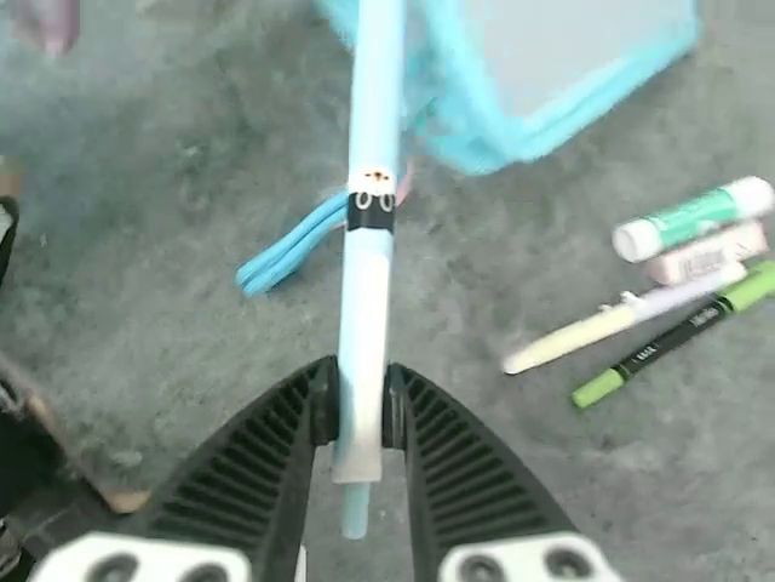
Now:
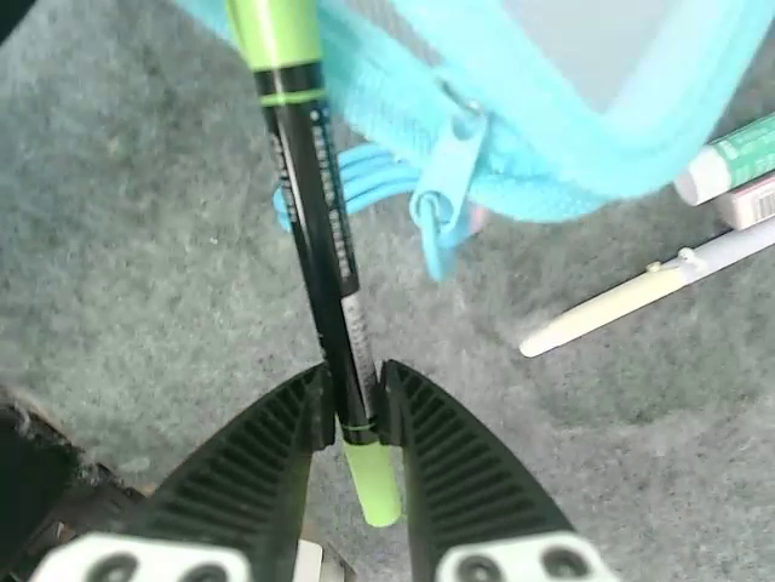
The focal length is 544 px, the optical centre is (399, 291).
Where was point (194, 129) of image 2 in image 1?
[256, 152]
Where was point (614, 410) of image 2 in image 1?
[583, 436]
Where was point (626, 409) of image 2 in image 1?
[593, 436]
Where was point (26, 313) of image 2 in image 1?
[57, 292]
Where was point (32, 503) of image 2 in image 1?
[4, 491]
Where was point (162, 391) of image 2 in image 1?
[169, 386]
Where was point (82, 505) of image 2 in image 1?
[48, 510]
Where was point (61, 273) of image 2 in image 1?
[103, 258]
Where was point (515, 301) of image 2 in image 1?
[498, 327]
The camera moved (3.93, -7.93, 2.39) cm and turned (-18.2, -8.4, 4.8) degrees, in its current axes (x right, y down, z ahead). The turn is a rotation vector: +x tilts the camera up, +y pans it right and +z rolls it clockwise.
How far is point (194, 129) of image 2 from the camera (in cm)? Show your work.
Same point in image 1: (256, 152)
Lens distortion: small
With the camera's turn undone = (256, 152) rotated by (18.2, 8.4, -4.8) degrees = (305, -36)
Shift in y = -36 - 129 = -165 px
Pixels from centre = -36 - 291 = -327 px
Depth = (focal length × move down - pixels from centre × move ahead) / shift = (544 × (-7.93) - (-327) × 2.39) / (-165) = (-4313.92 - (-781.53)) / (-165) = -3532.39 / (-165) = 21.4 cm
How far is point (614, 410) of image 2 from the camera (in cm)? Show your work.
Same point in image 1: (583, 436)
Lens distortion: small
With the camera's turn undone = (583, 436) rotated by (18.2, 8.4, -4.8) degrees = (675, 243)
Shift in y = 243 - 410 = -167 px
Pixels from centre = 243 - 291 = -48 px
Depth = (focal length × move down - pixels from centre × move ahead) / shift = (544 × (-7.93) - (-48) × 2.39) / (-167) = (-4313.92 - (-114.72)) / (-167) = -4199.2 / (-167) = 25.1 cm
